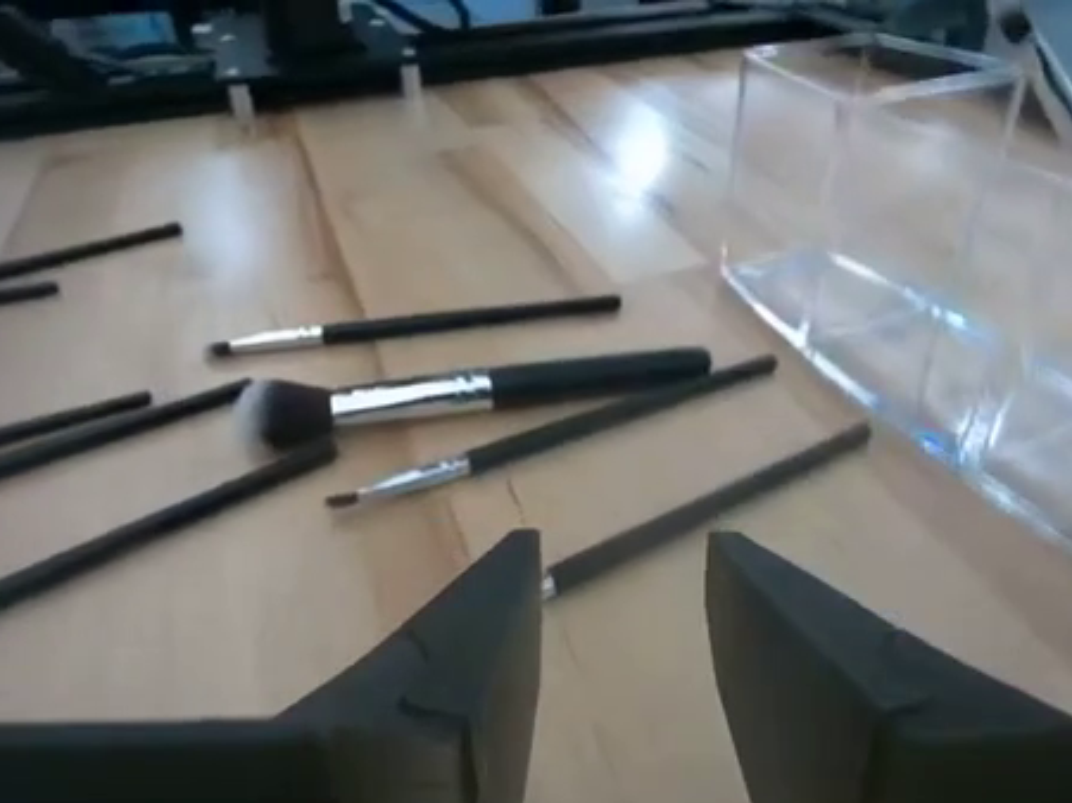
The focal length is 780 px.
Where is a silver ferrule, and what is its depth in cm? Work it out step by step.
Position in the image: (450, 393)
Opposite edges: (331, 407), (489, 389)
Size in pixels = sqrt((489 - 331)**2 + (407 - 389)**2) = 159 px
Real size ~ 4.5 cm
Depth = focal length * real size / size in pixels = 780 * 4.5 / 159 = 22.1 cm
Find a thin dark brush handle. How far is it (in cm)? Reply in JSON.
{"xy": [53, 571], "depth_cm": 18.1}
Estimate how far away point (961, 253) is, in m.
0.303
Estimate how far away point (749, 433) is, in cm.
21.8
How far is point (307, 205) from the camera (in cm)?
35.9
